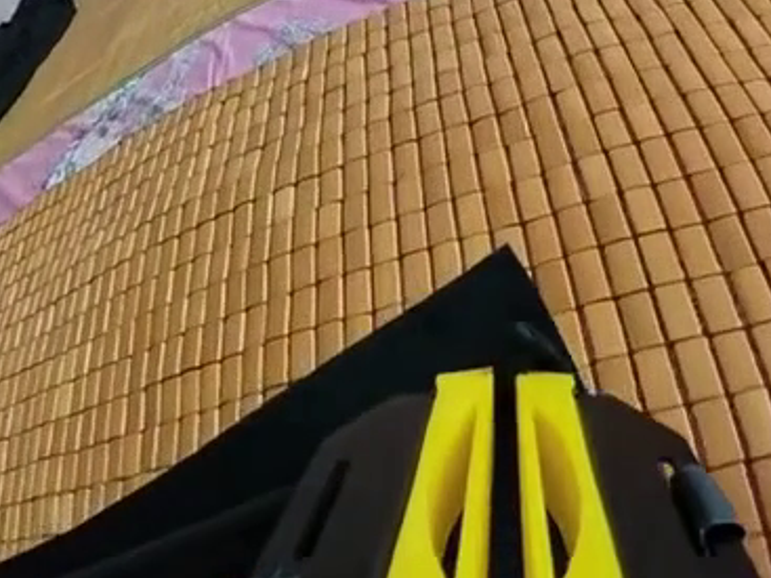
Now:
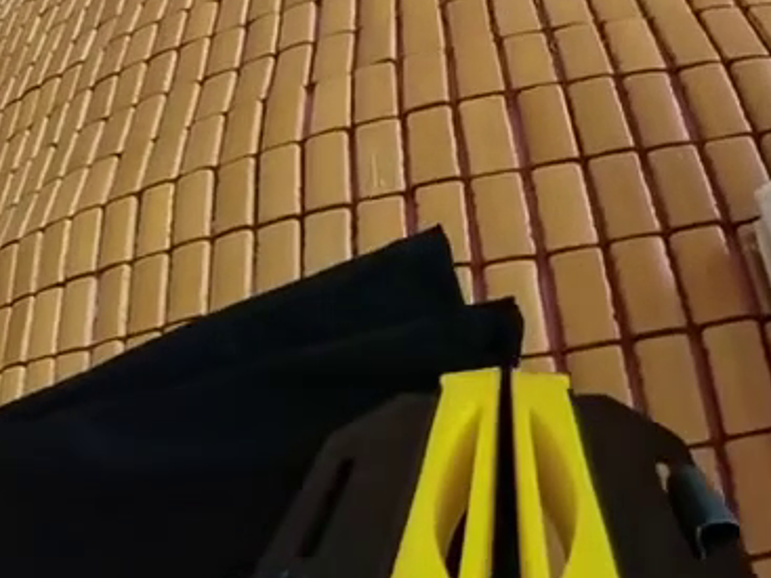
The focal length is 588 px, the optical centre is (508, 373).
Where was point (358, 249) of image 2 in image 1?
out of view
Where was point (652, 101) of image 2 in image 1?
out of view
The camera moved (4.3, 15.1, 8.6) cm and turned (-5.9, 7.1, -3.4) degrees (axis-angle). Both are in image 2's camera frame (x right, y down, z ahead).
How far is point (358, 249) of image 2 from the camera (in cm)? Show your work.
Same point in image 1: out of view, so can't triangulate
Estimated depth ≈ 23.5 cm
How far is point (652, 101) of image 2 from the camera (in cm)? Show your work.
Same point in image 1: out of view, so can't triangulate
Estimated depth ≈ 23.3 cm
